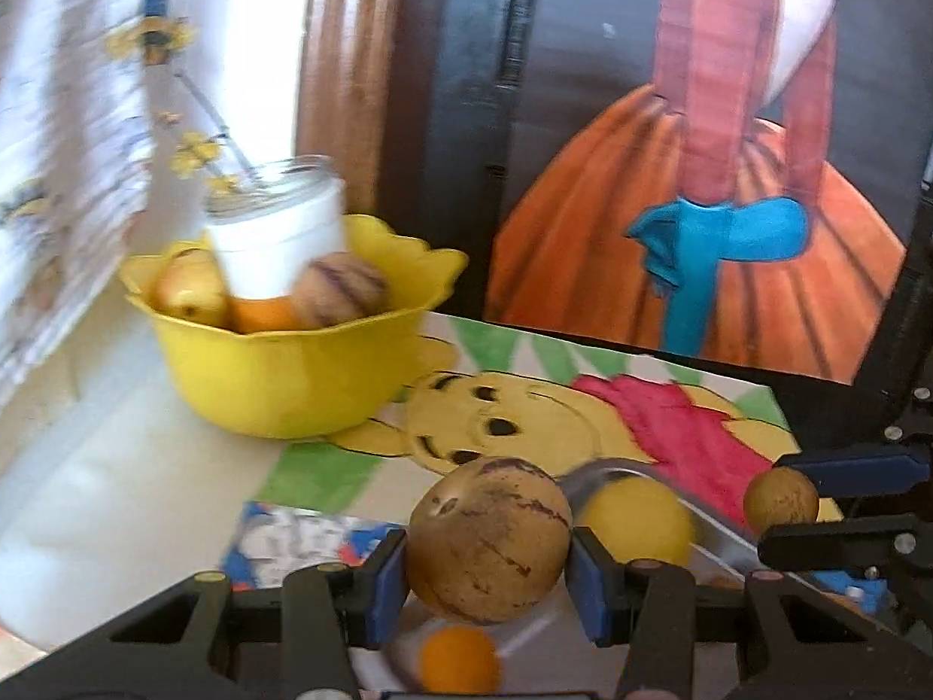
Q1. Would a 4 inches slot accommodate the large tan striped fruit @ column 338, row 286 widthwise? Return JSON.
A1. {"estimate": true}

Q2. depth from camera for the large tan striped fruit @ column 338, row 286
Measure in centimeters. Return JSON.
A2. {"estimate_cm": 26.3}

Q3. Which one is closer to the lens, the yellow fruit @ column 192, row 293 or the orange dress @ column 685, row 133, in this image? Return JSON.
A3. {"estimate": "yellow fruit"}

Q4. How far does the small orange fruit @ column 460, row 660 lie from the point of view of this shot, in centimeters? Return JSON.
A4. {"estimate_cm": 20.2}

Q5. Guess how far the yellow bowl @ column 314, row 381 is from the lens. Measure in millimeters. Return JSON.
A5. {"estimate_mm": 293}

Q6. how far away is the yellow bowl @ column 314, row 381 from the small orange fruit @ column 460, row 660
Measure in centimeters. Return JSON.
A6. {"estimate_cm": 16.7}

